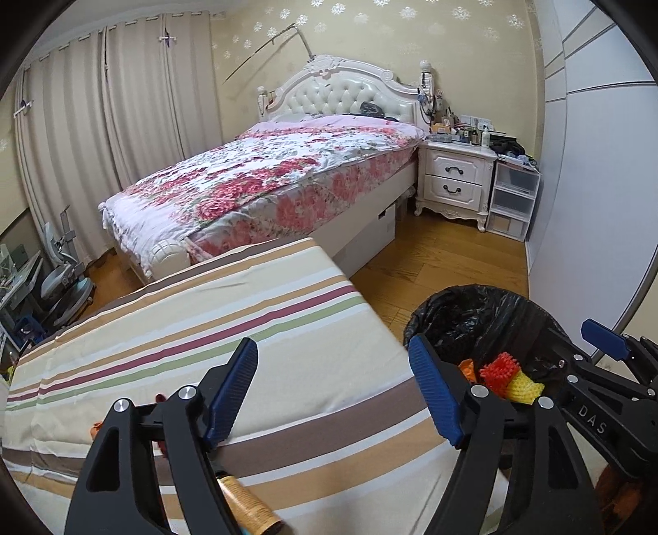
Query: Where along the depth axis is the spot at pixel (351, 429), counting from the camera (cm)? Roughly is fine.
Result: About 16 centimeters.
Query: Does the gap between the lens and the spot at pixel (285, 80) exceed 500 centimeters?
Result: No.
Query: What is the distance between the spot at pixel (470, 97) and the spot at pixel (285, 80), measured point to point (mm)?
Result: roughly 1836 millimeters
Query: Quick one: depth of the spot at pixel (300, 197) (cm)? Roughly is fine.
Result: I'd estimate 74 centimeters.
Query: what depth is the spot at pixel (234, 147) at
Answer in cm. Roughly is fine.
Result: It's 153 centimeters away.
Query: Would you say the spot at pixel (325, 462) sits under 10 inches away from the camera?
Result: Yes.
